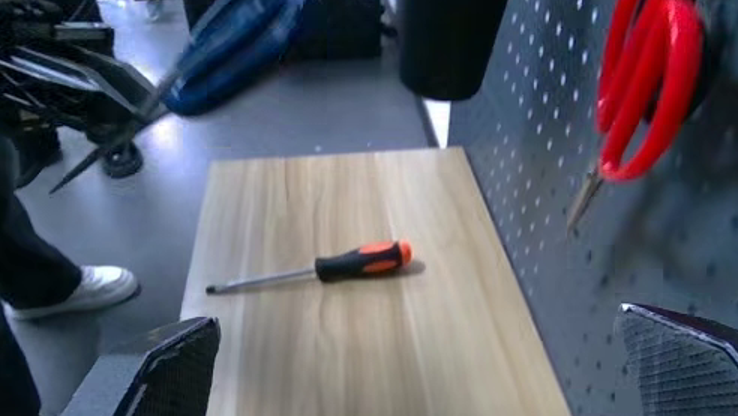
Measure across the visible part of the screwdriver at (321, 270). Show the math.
Actual span ≈ 18.1 cm
Opposite edges: (207, 293), (412, 252)
Apparent span = sqrt((412 - 207)^2 + (293 - 252)^2) = 209 px
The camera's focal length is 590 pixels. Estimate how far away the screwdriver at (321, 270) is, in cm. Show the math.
Depth = focal length * actual span / apparent span = 590 * 18.1 / 209 = 51.1 cm
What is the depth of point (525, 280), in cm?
49.5
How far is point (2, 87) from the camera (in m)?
0.298
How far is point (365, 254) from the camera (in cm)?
51.7
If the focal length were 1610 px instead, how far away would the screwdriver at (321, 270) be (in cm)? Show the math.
Depth = focal length * actual span / apparent span = 1610 * 18.1 / 209 = 139.4 cm
